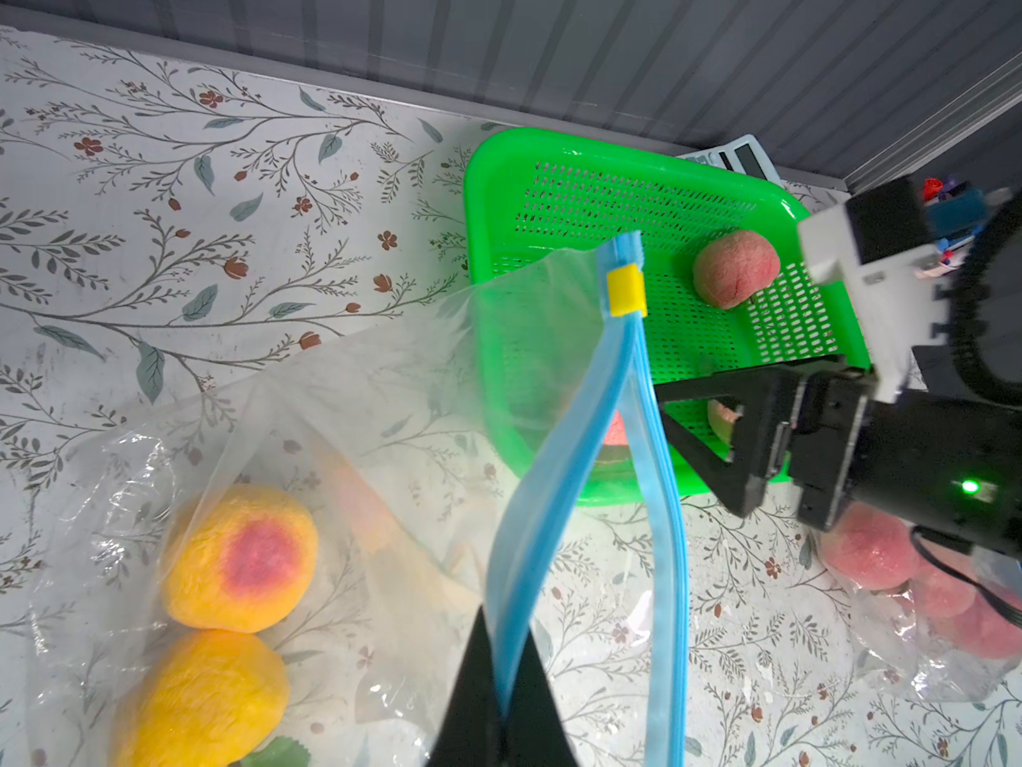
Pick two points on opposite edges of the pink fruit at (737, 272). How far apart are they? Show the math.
Physical span ≈ 6.1 cm
Opposite edges: (717, 239), (751, 295)
Span in the image = sqrt((751 - 717)^2 + (295 - 239)^2) = 66 px
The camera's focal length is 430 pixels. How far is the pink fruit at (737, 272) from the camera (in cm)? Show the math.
Distance = focal length * physical span / span in the image = 430 * 6.1 / 66 = 39.7 cm
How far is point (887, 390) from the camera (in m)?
0.193
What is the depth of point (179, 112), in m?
0.338
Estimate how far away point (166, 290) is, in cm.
29.9
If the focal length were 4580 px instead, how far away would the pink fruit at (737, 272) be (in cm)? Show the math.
Distance = focal length * physical span / span in the image = 4580 * 6.1 / 66 = 423.3 cm
